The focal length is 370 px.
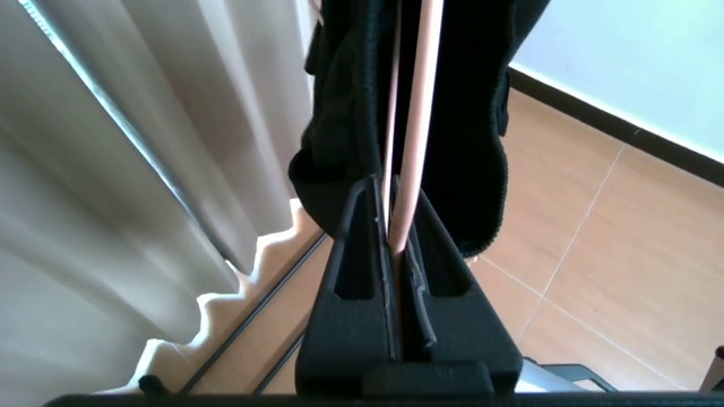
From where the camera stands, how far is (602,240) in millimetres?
1225

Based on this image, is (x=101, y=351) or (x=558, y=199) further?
(x=558, y=199)

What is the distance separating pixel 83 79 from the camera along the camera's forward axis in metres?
0.499

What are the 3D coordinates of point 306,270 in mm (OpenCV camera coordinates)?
(-171, 216, 1193)

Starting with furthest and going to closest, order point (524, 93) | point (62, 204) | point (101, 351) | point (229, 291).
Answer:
point (524, 93) → point (229, 291) → point (101, 351) → point (62, 204)

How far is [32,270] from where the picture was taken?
1.974 ft

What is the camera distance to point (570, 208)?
129.6 centimetres

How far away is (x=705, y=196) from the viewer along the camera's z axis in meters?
1.302

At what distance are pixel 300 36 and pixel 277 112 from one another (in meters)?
0.183

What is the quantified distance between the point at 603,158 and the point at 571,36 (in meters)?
0.479

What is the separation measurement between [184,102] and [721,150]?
169.2cm

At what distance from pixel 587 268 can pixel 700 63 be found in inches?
29.08

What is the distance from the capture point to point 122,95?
1.817 ft

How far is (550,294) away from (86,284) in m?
1.199

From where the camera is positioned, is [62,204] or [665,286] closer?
[62,204]

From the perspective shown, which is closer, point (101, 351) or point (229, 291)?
point (101, 351)

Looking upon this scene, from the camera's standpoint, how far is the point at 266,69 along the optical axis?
0.759m

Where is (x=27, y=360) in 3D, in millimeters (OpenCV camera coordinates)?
(-609, 287, 671)

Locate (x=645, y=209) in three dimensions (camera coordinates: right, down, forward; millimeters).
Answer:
(1009, 19, 1281)

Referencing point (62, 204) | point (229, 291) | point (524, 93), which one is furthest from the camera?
point (524, 93)

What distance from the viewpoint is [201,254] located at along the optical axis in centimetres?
92.4

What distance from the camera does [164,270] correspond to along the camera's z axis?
0.902 m

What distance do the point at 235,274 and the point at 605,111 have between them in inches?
59.25
